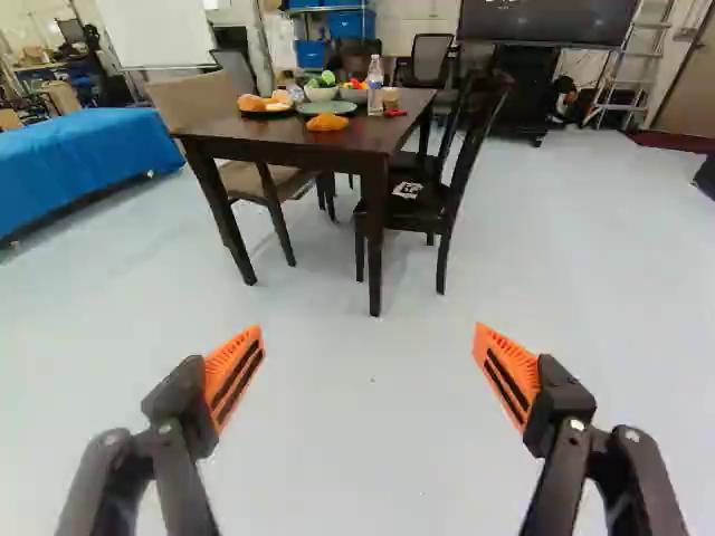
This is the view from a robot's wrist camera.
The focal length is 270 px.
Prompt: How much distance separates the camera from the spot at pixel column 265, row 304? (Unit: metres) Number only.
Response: 1.255

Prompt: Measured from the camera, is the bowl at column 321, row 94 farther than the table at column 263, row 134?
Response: Yes.

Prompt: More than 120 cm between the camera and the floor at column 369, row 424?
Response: No.

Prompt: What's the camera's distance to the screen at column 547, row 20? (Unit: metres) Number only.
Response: 2.500

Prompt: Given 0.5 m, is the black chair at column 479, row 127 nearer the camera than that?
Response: No.

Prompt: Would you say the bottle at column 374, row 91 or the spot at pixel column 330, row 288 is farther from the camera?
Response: spot at pixel column 330, row 288

